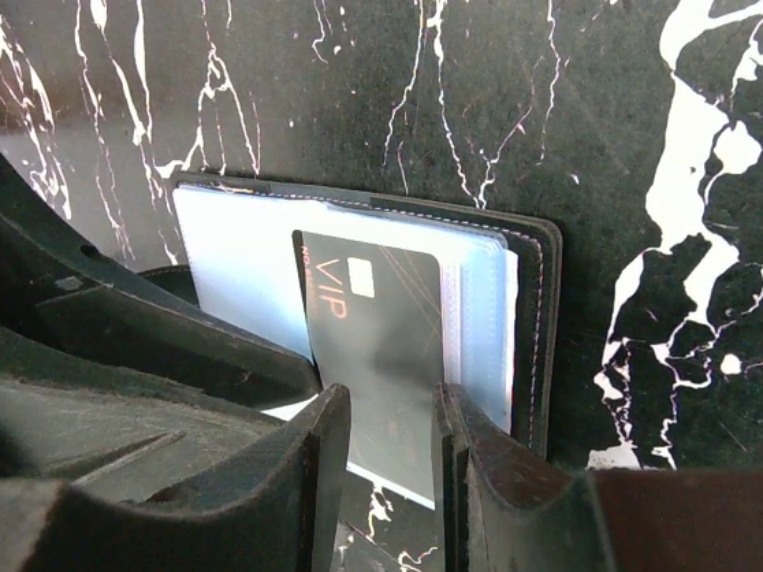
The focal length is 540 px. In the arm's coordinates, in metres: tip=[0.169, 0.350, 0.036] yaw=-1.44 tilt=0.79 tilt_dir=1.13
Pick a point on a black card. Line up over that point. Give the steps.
Black card: at (371, 297)
Spot straight below the gripper: (416, 376)
Error right in the picture: about -0.016 m
Error up in the picture: about 0.021 m
Picture right, in the arm's axes = (cos(yaw), sin(yaw)) = (cos(-1.44), sin(-1.44)) = (0.130, -0.991)
Picture up, in the arm's axes = (-sin(yaw), cos(yaw)) = (0.991, 0.130)
Move = error right * picture right + error up * picture up = -0.016 * (0.130, -0.991) + 0.021 * (0.991, 0.130) = (0.019, 0.019) m
Goal = tip + move = (0.169, 0.350) + (0.019, 0.019) = (0.188, 0.369) m
Distance to move = sqrt(0.019^2 + 0.019^2) = 0.027 m
Lined up to begin with (within 0.02 m)? 0.027 >= 0.02, so no
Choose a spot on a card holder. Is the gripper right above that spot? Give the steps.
Card holder: at (532, 238)
Spot straight below the gripper: (416, 376)
Error right in the picture: about 0.029 m
Error up in the picture: about 0.047 m
Picture right, in the arm's axes = (cos(yaw), sin(yaw)) = (cos(-1.44), sin(-1.44)) = (0.130, -0.991)
Picture up, in the arm's axes = (-sin(yaw), cos(yaw)) = (0.991, 0.130)
Move = error right * picture right + error up * picture up = 0.029 * (0.130, -0.991) + 0.047 * (0.991, 0.130) = (0.050, -0.023) m
Goal = tip + move = (0.169, 0.350) + (0.050, -0.023) = (0.219, 0.327) m
Distance to move = sqrt(0.050^2 + (-0.023)^2) = 0.055 m
Lined up (within 0.02 m)? 0.055 >= 0.02, so no
